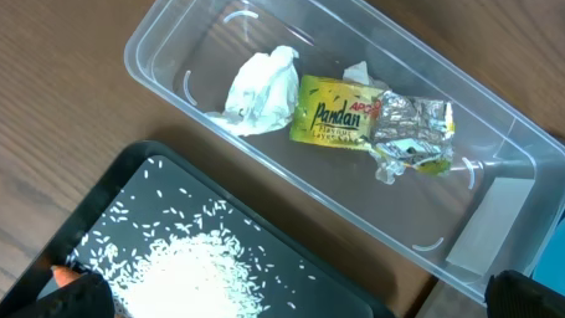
### distance point column 47, row 42 and point column 458, row 147
In cm, please.
38.2 cm

### From this vantage point, how far off is point column 55, row 229 (cm)?
34.2 cm

### how far point column 90, row 153 from point column 55, row 229
In cm, please.
6.9 cm

### At what distance from the camera does point column 420, row 157 appear (cm)?
26.0 cm

